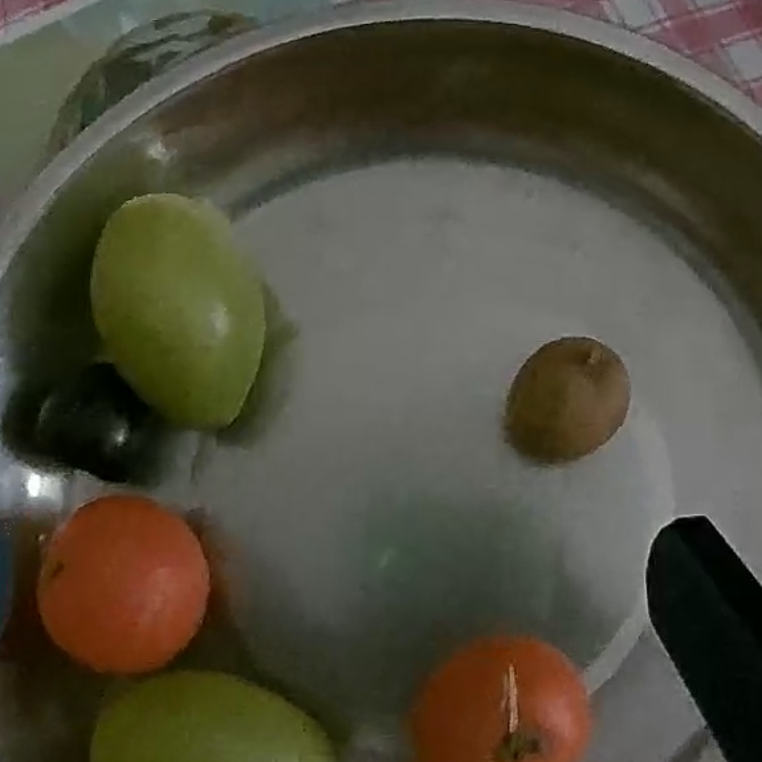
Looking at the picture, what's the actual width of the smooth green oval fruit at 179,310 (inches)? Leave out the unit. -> 1.6
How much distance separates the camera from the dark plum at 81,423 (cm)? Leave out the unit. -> 17.8
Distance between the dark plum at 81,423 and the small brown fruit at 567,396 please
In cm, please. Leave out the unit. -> 10.7
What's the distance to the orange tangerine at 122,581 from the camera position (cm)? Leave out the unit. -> 15.3
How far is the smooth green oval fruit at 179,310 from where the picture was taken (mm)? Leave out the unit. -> 169
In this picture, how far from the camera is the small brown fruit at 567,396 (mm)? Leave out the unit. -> 160
